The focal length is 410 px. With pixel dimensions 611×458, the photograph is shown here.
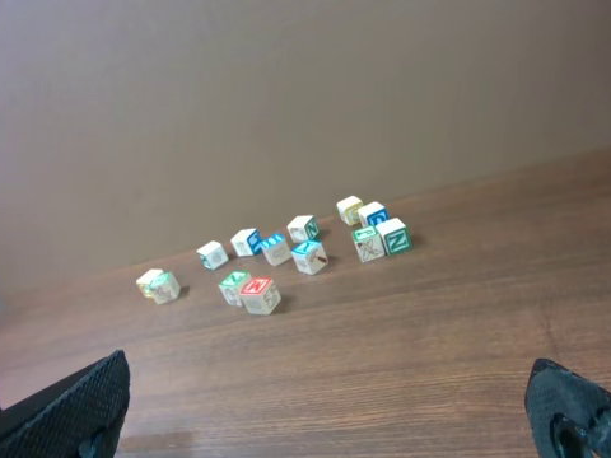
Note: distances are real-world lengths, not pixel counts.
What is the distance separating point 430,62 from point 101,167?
1.743 feet

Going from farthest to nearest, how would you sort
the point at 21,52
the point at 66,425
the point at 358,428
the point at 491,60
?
1. the point at 21,52
2. the point at 491,60
3. the point at 358,428
4. the point at 66,425

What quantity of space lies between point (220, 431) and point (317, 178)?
387mm

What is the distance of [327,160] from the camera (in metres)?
0.612

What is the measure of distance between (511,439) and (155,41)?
60.5 centimetres

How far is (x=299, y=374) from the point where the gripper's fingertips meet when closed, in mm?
286

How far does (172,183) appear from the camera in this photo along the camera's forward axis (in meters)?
0.678

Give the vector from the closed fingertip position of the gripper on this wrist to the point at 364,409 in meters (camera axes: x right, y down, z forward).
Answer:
(0.040, 0.100, 0.212)

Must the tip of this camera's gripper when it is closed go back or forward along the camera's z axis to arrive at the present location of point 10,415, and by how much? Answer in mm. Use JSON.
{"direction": "back", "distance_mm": 27}

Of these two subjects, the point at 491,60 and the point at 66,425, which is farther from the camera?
the point at 491,60

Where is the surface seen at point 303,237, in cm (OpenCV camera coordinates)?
(-0.2, 1.2, 58.6)

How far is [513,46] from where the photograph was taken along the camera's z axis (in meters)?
0.497

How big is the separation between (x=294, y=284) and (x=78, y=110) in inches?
17.25

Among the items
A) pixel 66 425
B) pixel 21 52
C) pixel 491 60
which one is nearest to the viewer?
pixel 66 425

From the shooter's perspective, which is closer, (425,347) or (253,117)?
(425,347)

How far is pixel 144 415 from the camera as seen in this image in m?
0.392

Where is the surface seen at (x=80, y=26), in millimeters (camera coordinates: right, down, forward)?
(-309, -280, 582)

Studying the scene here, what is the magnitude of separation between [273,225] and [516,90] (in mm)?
405

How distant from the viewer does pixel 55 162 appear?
0.697 meters

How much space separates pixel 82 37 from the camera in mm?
588

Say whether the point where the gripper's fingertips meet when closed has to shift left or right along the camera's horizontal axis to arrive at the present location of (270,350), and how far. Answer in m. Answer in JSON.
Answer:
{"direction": "left", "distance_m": 0.039}

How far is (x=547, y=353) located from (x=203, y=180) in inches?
20.95

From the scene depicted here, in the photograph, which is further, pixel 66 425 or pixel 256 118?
pixel 256 118

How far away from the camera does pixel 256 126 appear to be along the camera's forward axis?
0.607 metres

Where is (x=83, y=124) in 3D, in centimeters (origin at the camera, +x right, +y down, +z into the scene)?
(-34.2, -16.3, 65.4)

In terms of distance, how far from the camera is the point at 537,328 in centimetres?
31.1

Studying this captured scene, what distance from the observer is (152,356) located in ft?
1.564
